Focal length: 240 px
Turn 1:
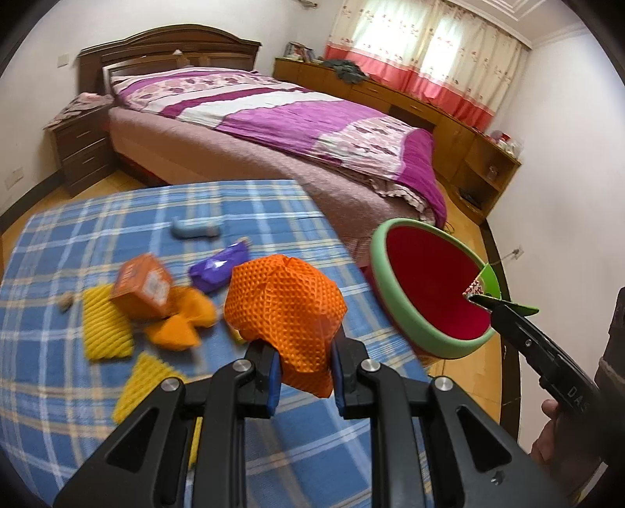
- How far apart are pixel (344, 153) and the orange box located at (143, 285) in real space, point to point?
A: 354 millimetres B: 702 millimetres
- B
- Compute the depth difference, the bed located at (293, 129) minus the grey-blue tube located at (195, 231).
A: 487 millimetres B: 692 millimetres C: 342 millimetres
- A
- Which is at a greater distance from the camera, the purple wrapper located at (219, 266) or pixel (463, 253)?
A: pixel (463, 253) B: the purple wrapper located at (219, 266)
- A
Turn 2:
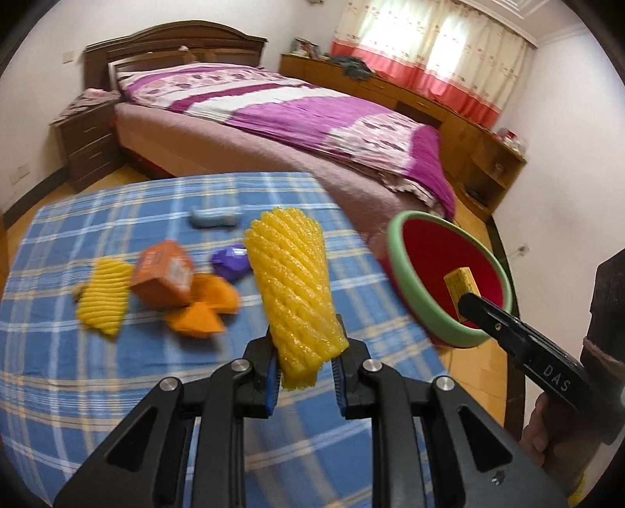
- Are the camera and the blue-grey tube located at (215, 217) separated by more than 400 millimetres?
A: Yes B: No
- B
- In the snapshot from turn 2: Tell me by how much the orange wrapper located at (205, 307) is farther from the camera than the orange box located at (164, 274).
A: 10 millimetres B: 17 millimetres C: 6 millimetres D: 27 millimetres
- D
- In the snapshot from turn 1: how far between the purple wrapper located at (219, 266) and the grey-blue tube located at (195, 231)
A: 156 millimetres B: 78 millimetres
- B
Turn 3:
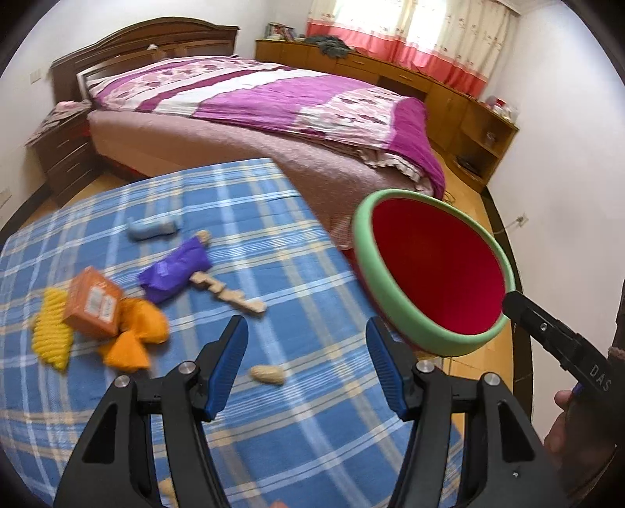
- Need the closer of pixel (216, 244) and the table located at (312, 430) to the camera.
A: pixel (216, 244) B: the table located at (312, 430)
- B
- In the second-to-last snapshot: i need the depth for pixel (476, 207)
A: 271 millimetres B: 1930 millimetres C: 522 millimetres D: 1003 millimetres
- B
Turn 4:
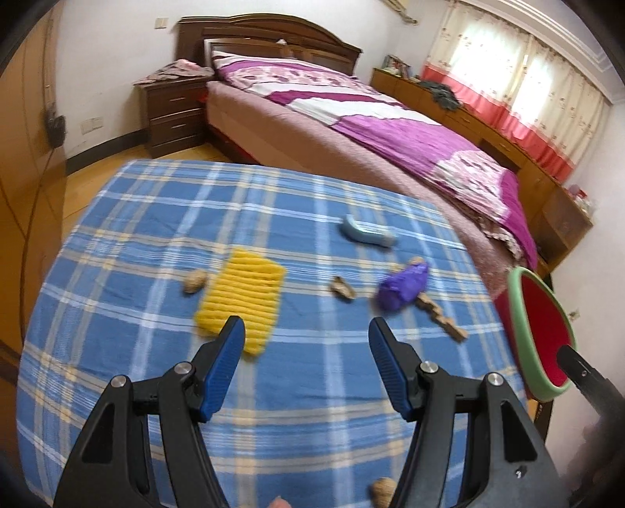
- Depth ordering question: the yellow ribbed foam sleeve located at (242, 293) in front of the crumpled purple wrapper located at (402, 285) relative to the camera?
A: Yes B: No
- A
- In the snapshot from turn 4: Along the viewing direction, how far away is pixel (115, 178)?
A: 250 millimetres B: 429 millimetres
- A
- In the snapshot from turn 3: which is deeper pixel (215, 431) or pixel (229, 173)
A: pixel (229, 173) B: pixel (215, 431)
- A
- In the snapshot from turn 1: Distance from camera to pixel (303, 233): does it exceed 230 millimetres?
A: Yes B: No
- A
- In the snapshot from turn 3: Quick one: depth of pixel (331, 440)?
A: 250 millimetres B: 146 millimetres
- B
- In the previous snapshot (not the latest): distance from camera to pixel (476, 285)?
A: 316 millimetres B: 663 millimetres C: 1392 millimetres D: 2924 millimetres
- A
